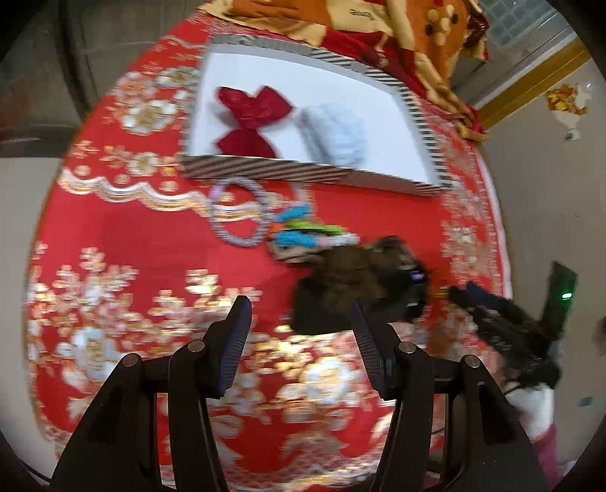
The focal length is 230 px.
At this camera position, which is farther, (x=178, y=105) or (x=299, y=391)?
(x=178, y=105)

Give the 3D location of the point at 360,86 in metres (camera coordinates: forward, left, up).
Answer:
(0.311, -0.101, 0.268)

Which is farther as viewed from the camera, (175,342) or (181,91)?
(181,91)

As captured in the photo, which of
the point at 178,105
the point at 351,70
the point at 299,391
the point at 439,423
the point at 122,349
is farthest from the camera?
the point at 351,70

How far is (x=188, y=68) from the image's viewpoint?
0.693 ft

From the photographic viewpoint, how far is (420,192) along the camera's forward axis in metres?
0.270

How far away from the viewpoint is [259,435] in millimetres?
150

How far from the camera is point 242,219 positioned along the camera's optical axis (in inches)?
7.60

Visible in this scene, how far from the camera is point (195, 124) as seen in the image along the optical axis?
19.1 cm

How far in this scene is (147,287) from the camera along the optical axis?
152 mm

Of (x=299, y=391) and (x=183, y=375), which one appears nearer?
(x=183, y=375)

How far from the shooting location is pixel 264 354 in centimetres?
17.2

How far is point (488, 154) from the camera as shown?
0.652m

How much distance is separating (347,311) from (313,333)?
42 millimetres

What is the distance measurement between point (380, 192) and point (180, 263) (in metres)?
0.226

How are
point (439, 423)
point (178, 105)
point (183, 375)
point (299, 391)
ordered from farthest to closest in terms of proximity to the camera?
point (439, 423) > point (178, 105) > point (299, 391) > point (183, 375)

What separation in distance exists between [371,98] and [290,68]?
13.9cm

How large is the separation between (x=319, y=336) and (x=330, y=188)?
0.476 ft

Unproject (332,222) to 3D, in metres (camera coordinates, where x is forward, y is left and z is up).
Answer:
(0.225, -0.032, 0.025)

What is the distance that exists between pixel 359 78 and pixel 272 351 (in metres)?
0.411

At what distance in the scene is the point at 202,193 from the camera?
0.608 feet

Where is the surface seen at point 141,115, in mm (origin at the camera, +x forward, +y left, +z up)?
(176, 168, 141)

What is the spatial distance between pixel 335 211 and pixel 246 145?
10.7 cm
